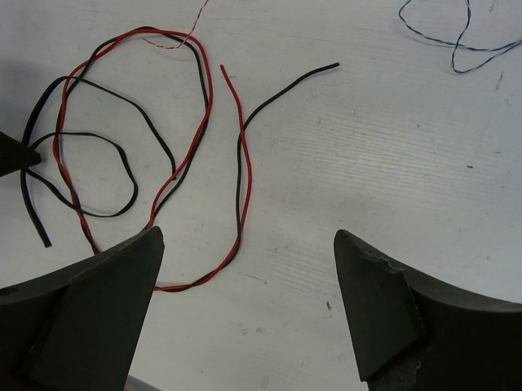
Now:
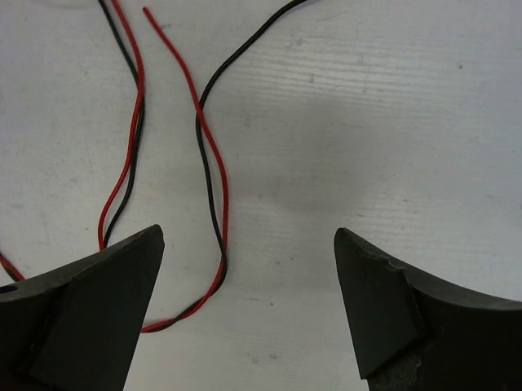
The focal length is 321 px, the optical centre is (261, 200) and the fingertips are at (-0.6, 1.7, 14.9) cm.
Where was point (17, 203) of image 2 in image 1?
[104, 177]
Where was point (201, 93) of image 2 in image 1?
[246, 120]
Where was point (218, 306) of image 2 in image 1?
[225, 279]
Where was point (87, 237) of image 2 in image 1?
[144, 208]
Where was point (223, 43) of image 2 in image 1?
[266, 91]
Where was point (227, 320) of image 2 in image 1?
[229, 292]
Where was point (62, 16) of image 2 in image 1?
[171, 63]
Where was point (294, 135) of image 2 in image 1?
[303, 156]
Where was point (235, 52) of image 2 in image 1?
[272, 97]
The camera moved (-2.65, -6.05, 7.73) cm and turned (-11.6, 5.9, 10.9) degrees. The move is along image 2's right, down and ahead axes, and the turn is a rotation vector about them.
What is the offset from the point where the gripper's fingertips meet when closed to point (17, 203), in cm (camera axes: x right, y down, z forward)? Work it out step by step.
In image 1: (104, 177)
Lens distortion: small
With the camera's turn undone = (104, 177) rotated by (11.6, -5.9, -10.9) degrees = (48, 143)
Disparity in y = 143 − 203 = -60 px
Pixels from centre = 143 − 200 = -57 px
Depth = (focal length × move down − pixels from centre × move ahead) / disparity = (321 × (-6.05) − (-57) × 7.73) / (-60) = (-1942.05 − (-440.61)) / (-60) = -1501.44 / (-60) = 25.0 cm
Right of the camera ≈ -19.3 cm
Down from the camera ≈ 0.2 cm
From the fingertips = (right, down, depth) − fingertips = (-19.3, 0.2, 25.0) − (-0.6, 1.7, 14.9) = (-18.7, -1.5, 10.1) cm
Would closing now pinch that exact spot? no
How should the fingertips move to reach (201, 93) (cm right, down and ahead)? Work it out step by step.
In image 1: (246, 120)
Lens distortion: small
With the camera's turn undone = (246, 120) rotated by (11.6, -5.9, -10.9) degrees = (187, 53)
Disparity in y = 53 − 93 = -40 px
Pixels from centre = 53 − 200 = -147 px
Depth = (focal length × move down − pixels from centre × move ahead) / disparity = (321 × (-6.05) − (-147) × 7.73) / (-40) = (-1942.05 − (-1136.31)) / (-40) = -805.74 / (-40) = 20.1 cm
Right of the camera = (x − centre x) × depth / focal length = (201 − 261) × 20.1 / 321 = -3.8 cm
Down from the camera = (y − centre y) × depth / focal length = (93 − 200) × 20.1 / 321 = -6.7 cm
From the fingertips = (right, down, depth) − fingertips = (-3.8, -6.7, 20.1) − (-0.6, 1.7, 14.9) = (-3.2, -8.4, 5.2) cm
Would closing now pinch that exact spot? no
